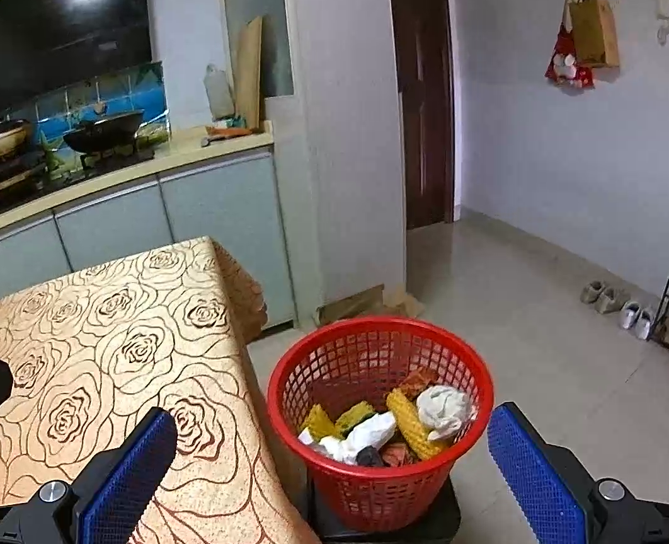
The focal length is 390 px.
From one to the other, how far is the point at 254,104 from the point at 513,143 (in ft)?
4.92

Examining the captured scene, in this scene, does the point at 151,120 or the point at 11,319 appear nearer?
the point at 11,319

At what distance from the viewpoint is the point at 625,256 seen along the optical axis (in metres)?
1.49

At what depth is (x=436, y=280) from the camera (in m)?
1.81

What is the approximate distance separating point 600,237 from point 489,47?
120.7cm

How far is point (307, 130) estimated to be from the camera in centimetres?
98.6

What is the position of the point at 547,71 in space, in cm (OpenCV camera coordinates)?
(103.5, -100.5, 151.0)

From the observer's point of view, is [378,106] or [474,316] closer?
[378,106]

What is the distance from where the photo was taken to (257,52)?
1085mm

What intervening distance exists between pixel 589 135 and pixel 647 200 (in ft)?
1.36

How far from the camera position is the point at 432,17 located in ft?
6.19

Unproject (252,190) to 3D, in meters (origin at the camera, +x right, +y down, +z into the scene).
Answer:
(-0.271, -0.272, 1.252)

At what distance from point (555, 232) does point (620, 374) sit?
976 millimetres

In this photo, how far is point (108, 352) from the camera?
39.8cm

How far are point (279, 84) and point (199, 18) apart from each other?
2.483ft

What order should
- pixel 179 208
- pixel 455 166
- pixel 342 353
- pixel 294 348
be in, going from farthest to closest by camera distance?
1. pixel 455 166
2. pixel 179 208
3. pixel 342 353
4. pixel 294 348

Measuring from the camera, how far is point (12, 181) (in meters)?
0.92

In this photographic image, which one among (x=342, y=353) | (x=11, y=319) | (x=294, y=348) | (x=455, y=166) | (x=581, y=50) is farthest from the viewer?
(x=455, y=166)

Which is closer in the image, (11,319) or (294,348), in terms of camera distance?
(294,348)

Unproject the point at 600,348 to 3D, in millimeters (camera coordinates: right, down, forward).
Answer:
(1046, 280, 1245)

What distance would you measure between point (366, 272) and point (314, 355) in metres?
0.87

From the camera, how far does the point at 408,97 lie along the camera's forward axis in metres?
2.04

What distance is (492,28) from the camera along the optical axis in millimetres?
1742
